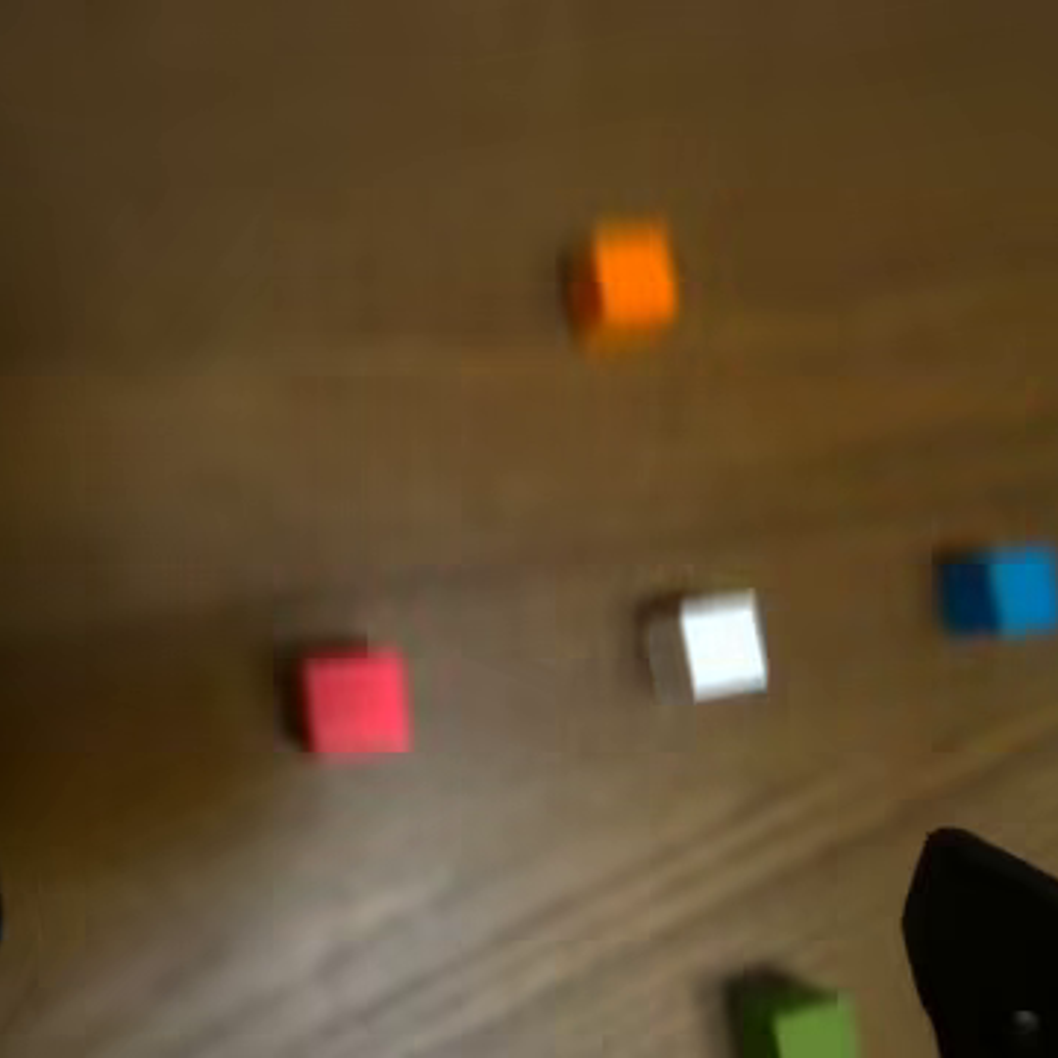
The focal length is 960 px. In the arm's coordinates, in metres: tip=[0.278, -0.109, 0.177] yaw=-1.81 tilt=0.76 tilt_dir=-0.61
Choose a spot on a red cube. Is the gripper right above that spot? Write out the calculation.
Red cube: pixel (354, 680)
Going straight down, the gripper lands at: (269, 795)
Offset right in the image ≈ 0.018 m
Offset up in the image ≈ 0.031 m
Image right, in the arm's axes = (cos(yaw), sin(yaw)) = (cos(-1.81), sin(-1.81)) = (-0.237, -0.972)
Image up, in the arm's axes = (-sin(yaw), cos(yaw)) = (0.972, -0.237)
Move = offset right × image right + offset up × image up = 0.018 × (-0.237, -0.972) + 0.031 × (0.972, -0.237) = (0.026, -0.025) m
Target = tip + move = (0.278, -0.109) + (0.026, -0.025) = (0.304, -0.134) m
Length of the move = √(0.026² + (-0.025)²) = 0.036 m
Lined up (within 0.02 m)? 0.036 ≥ 0.02, so no
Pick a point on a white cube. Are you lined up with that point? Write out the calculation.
White cube: pixel (706, 633)
Going straight down, the gripper lands at: (269, 795)
Offset right in the image ≈ 0.127 m
Offset up in the image ≈ 0.050 m
Image right, in the arm's axes = (cos(yaw), sin(yaw)) = (cos(-1.81), sin(-1.81)) = (-0.237, -0.972)
Image up, in the arm's axes = (-sin(yaw), cos(yaw)) = (0.972, -0.237)
Move = offset right × image right + offset up × image up = 0.127 × (-0.237, -0.972) + 0.050 × (0.972, -0.237) = (0.019, -0.135) m
Target = tip + move = (0.278, -0.109) + (0.019, -0.135) = (0.297, -0.244) m
Length of the move = √(0.019² + (-0.135)²) = 0.136 m
Lined up (within 0.02 m)? 0.136 ≥ 0.02, so no
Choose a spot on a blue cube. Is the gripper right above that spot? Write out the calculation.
Blue cube: pixel (1000, 583)
Going straight down, the gripper lands at: (269, 795)
Offset right in the image ≈ 0.239 m
Offset up in the image ≈ 0.073 m
Image right, in the arm's axes = (cos(yaw), sin(yaw)) = (cos(-1.81), sin(-1.81)) = (-0.237, -0.972)
Image up, in the arm's axes = (-sin(yaw), cos(yaw)) = (0.972, -0.237)
Move = offset right × image right + offset up × image up = 0.239 × (-0.237, -0.972) + 0.073 × (0.972, -0.237) = (0.014, -0.250) m
Target = tip + move = (0.278, -0.109) + (0.014, -0.250) = (0.292, -0.359) m
Length of the move = √(0.014² + (-0.250)²) = 0.250 m
Lined up (within 0.02 m)? 0.250 ≥ 0.02, so no
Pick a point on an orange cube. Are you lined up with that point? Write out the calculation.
Orange cube: pixel (621, 274)
Going straight down, the gripper lands at: (269, 795)
Offset right in the image ≈ 0.099 m
Offset up in the image ≈ 0.164 m
Image right, in the arm's axes = (cos(yaw), sin(yaw)) = (cos(-1.81), sin(-1.81)) = (-0.237, -0.972)
Image up, in the arm's axes = (-sin(yaw), cos(yaw)) = (0.972, -0.237)
Move = offset right × image right + offset up × image up = 0.099 × (-0.237, -0.972) + 0.164 × (0.972, -0.237) = (0.136, -0.135) m
Target = tip + move = (0.278, -0.109) + (0.136, -0.135) = (0.414, -0.244) m
Length of the move = √(0.136² + (-0.135)²) = 0.192 m
Lined up (within 0.02 m)? 0.192 ≥ 0.02, so no
